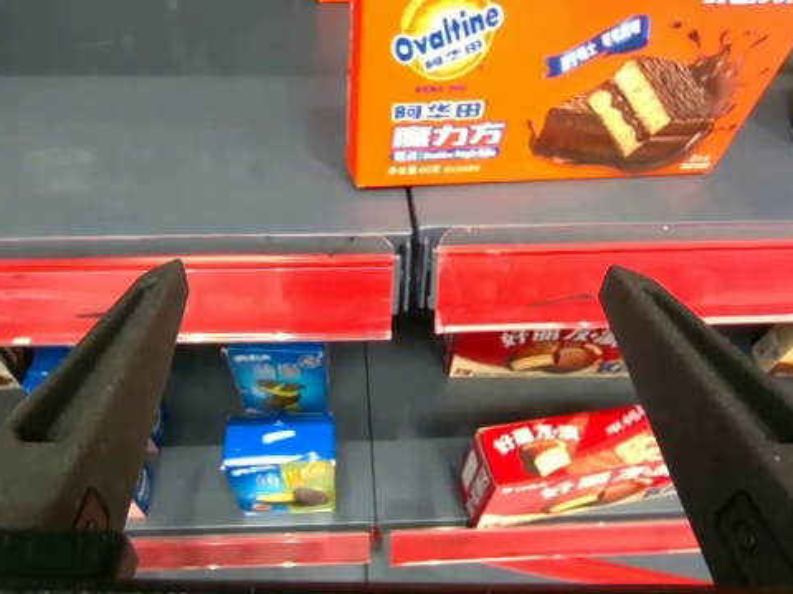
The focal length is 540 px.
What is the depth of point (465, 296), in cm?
24.1
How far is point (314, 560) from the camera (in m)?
0.554
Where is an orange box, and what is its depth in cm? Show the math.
Position in the image: (577, 83)
Opposite edges: (351, 94), (762, 94)
Apparent size = 762 − 351 = 411 px
Actual size ≈ 17.5 cm
Depth = focal length × actual size / apparent size = 540 × 17.5 / 411 = 23.0 cm
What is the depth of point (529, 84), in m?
0.216
